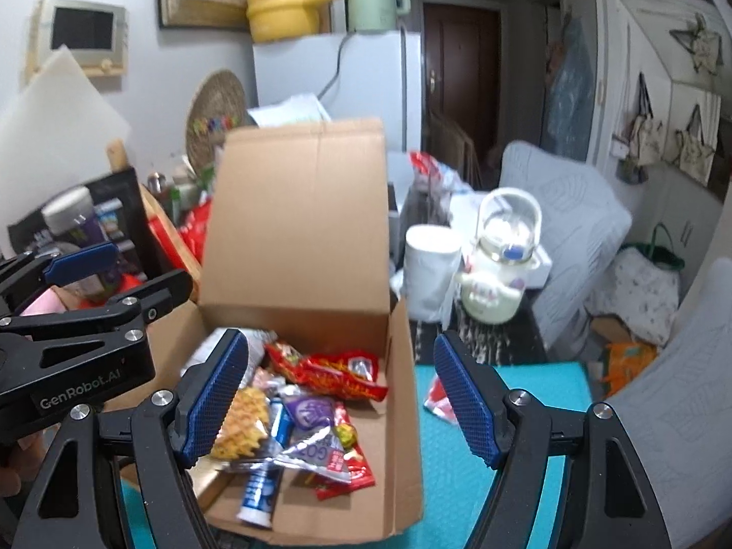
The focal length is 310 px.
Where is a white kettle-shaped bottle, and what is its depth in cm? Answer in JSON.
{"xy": [500, 268], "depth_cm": 37.1}
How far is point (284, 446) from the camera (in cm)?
25.1
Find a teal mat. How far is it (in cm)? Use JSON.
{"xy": [566, 399], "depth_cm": 27.5}
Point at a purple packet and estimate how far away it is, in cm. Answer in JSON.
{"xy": [312, 415], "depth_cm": 26.5}
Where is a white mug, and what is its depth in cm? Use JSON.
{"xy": [429, 268], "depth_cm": 39.6}
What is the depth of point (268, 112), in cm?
60.4
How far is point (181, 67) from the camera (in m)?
0.619
